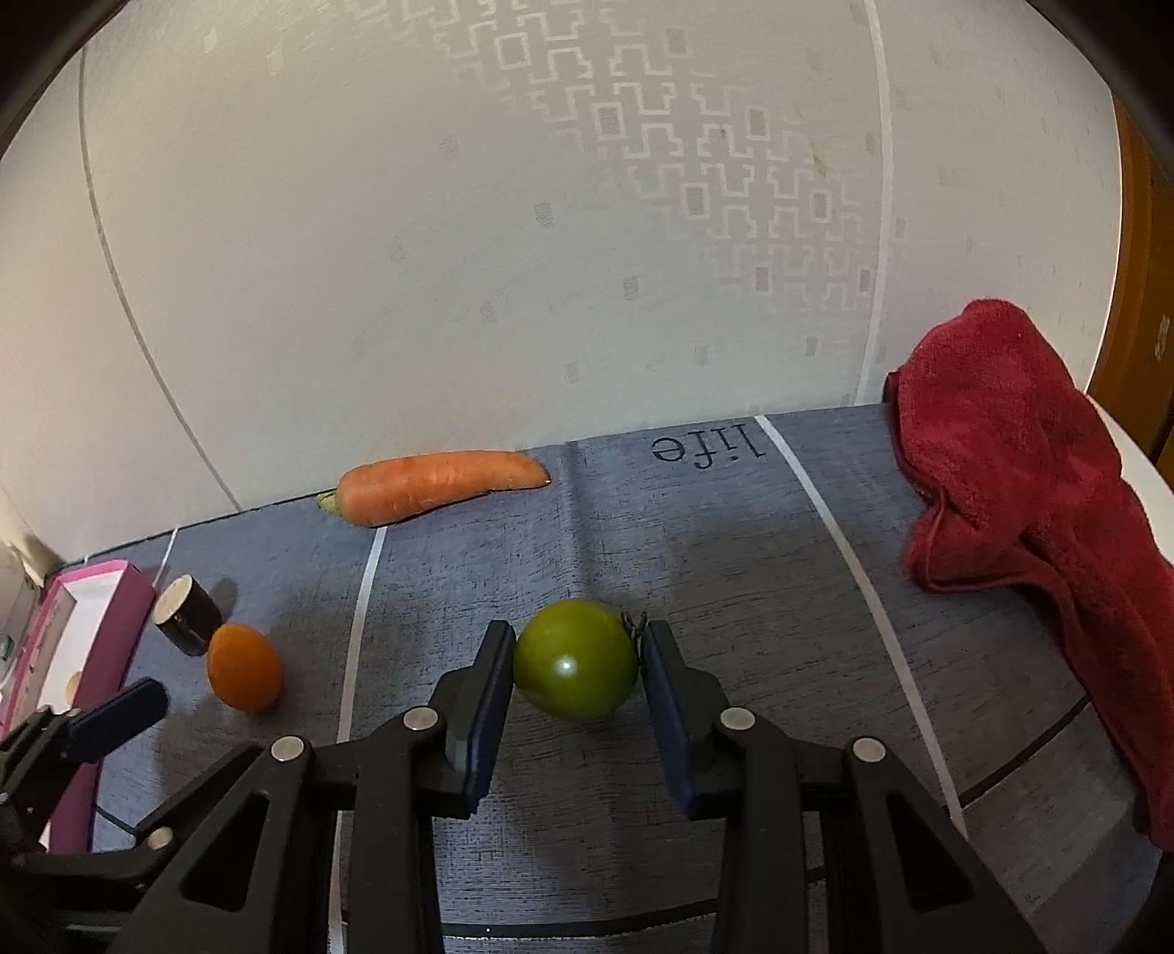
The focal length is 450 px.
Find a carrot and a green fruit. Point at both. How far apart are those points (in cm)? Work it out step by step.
Carrot: at (389, 492), depth ≈ 18.8 cm
Green fruit: at (577, 667), depth ≈ 10.3 cm
Difference in the image plane ≈ 9.5 cm
Depth difference = 18.8 − 10.3 = 8.5 cm
Total distance = √(difference in the image plane² + depth difference²) = √(9.5² + 8.5²) = 12.7 cm
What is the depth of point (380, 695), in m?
0.141
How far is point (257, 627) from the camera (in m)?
0.168
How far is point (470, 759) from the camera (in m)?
0.070
